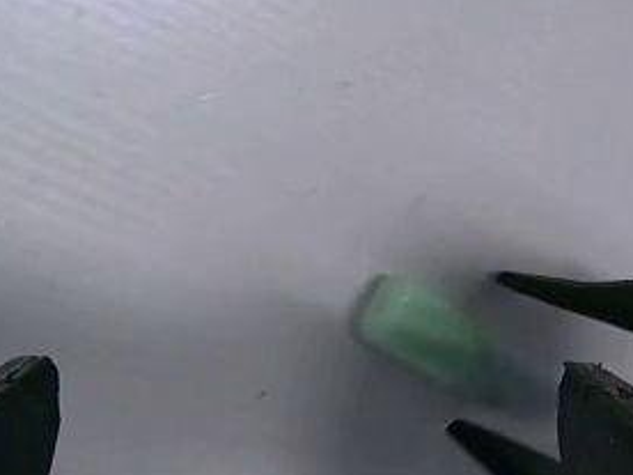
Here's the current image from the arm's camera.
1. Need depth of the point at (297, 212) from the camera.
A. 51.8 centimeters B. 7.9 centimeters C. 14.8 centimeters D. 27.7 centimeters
D.
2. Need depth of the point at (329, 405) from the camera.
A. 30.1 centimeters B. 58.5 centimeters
A.
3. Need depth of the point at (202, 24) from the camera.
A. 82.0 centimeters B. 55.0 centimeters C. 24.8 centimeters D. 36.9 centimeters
C.
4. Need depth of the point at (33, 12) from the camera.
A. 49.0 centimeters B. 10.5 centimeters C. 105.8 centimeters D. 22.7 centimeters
D.
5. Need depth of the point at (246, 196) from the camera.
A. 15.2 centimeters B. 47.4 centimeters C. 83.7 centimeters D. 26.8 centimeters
D.
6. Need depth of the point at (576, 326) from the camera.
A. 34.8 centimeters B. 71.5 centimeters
A.
